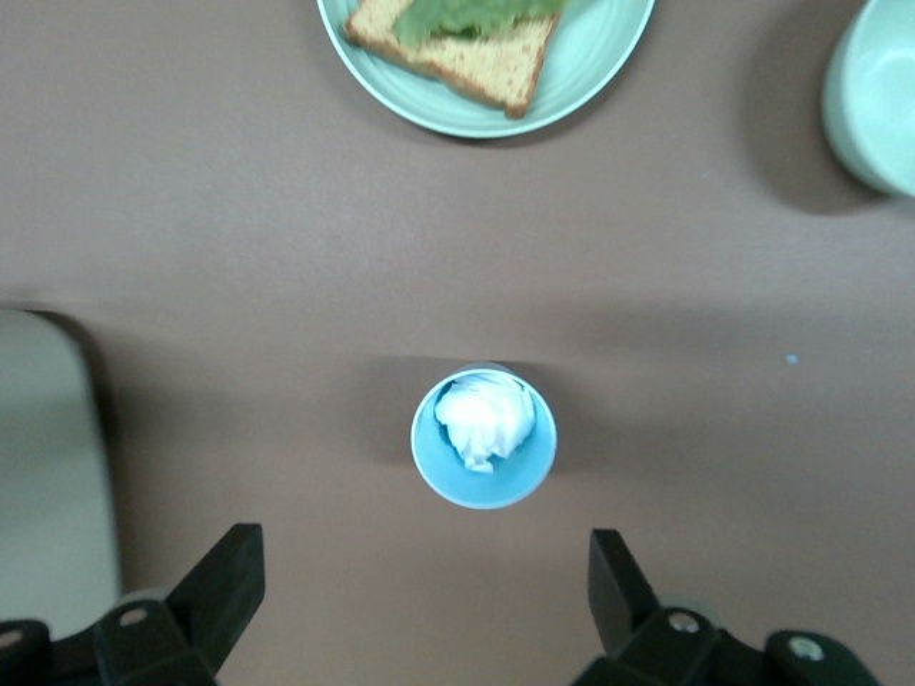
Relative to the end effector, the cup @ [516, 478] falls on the right.
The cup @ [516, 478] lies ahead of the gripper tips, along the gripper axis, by 6 inches.
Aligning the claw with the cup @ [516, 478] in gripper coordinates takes 2 inches to the right and 1 inch down.
